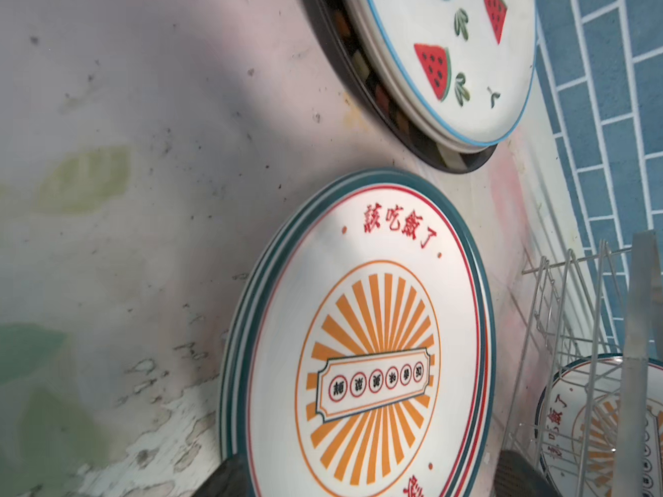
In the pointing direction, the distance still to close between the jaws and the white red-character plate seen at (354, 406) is 2.5 inches.
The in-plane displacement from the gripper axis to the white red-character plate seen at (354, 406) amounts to 0.2 inches to the left and 1.8 inches down.
